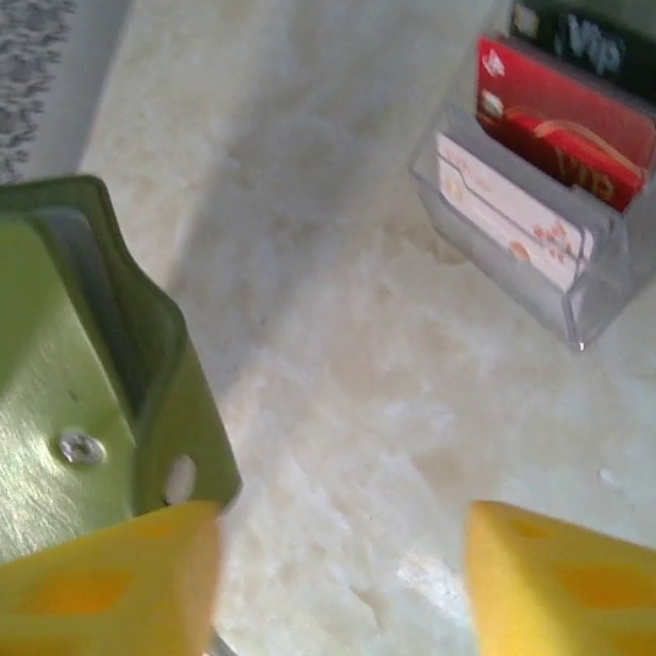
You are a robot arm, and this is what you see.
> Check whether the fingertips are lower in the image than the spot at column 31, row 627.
no
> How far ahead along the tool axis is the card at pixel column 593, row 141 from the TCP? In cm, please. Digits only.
14.1
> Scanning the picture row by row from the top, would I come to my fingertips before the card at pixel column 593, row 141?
no
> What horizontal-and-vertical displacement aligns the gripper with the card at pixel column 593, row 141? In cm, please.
9.1 to the right, then 4.0 up
